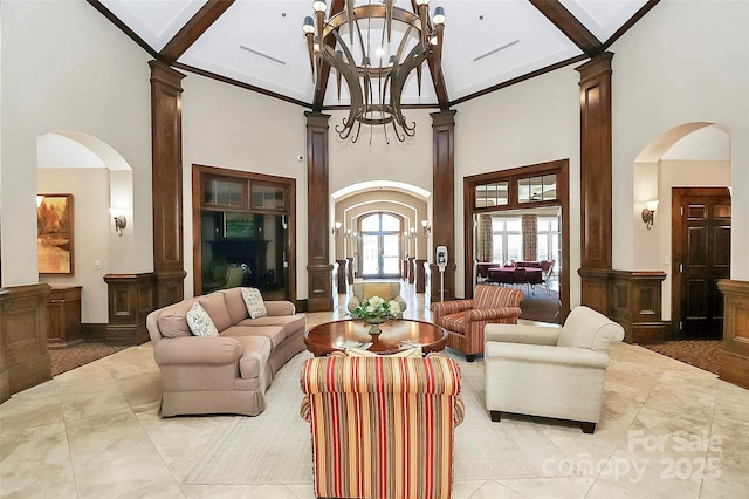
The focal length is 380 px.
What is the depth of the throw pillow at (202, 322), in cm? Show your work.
Edge pixels: (194, 302), (213, 337)
Physical span ≈ 35.8 cm
Apparent span = √((213 − 194)² + (337 − 302)²) = 40 px
Depth = focal length × physical span / apparent span = 380 × 35.8 / 40 = 340.1 cm
